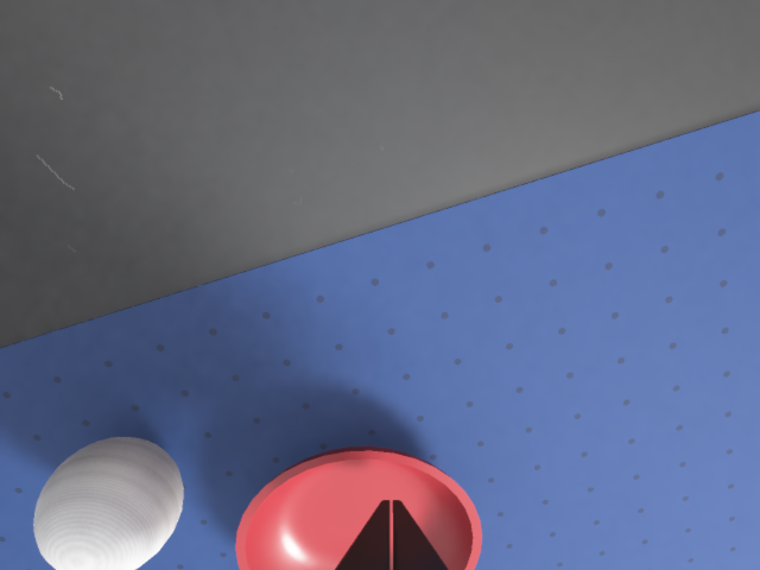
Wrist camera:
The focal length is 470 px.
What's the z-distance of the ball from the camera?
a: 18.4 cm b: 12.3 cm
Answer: b
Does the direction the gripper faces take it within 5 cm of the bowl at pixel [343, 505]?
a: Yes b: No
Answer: a
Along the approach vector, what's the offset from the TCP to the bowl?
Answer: 1.0 cm
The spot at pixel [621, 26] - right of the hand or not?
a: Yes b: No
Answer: a
